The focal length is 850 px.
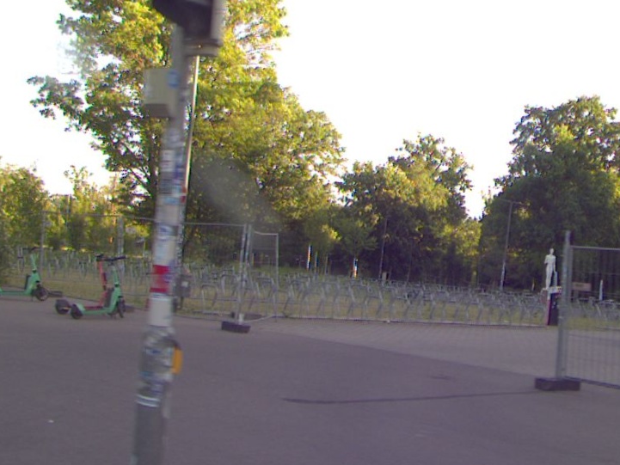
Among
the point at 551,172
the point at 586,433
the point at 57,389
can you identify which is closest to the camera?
the point at 586,433

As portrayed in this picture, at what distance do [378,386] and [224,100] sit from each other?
37.1 m

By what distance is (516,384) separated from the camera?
12.1 metres

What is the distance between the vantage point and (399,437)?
791 centimetres

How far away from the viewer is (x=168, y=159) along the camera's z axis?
4531 mm

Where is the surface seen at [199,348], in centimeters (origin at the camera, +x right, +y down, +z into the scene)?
(-173, 181, 1387)

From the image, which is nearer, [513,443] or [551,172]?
[513,443]

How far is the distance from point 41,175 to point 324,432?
41.2m

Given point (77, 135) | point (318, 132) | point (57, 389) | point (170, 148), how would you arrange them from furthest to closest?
point (318, 132), point (77, 135), point (57, 389), point (170, 148)

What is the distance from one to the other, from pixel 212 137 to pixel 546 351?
31.3 m

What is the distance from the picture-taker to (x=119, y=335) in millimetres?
14959

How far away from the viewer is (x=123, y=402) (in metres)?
8.87

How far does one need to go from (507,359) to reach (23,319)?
30.0ft

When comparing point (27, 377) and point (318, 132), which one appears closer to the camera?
point (27, 377)

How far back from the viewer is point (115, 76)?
49.4 meters

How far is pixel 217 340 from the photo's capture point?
50.1 ft

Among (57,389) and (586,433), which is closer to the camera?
(586,433)

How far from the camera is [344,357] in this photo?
1409 cm

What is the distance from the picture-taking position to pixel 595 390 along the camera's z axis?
1199 centimetres

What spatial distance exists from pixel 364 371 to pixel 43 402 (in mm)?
5089

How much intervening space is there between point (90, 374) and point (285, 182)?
69.2 meters

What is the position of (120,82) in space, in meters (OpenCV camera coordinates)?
(-9.90, -7.61, 48.30)

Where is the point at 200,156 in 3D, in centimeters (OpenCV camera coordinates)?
(-581, -395, 4835)
